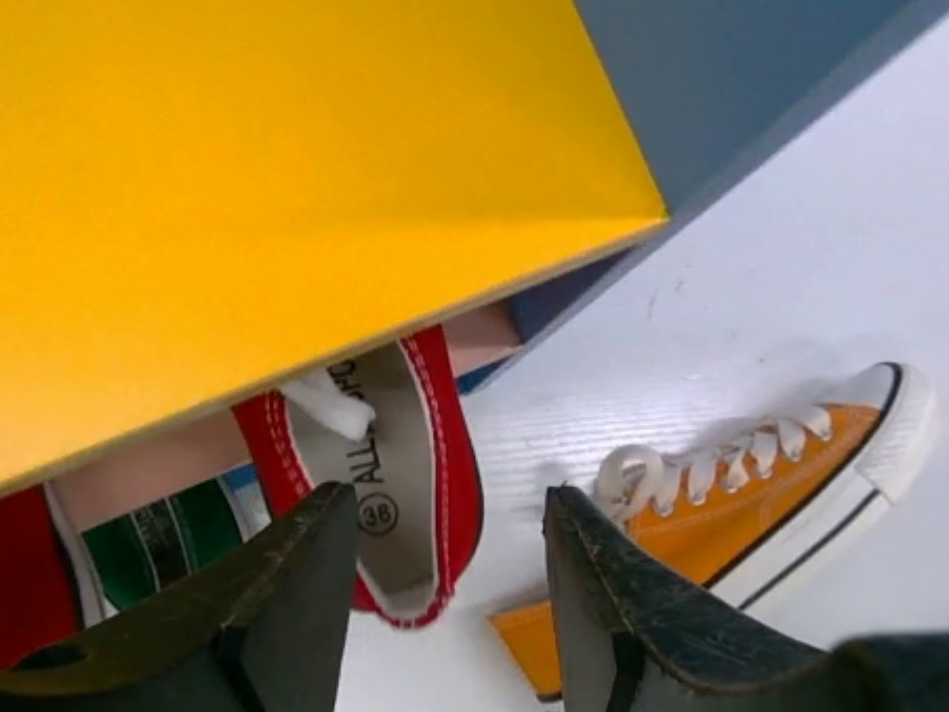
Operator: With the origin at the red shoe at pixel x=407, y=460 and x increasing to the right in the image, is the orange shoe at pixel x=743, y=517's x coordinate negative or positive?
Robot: positive
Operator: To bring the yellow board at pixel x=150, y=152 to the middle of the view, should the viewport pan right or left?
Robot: left
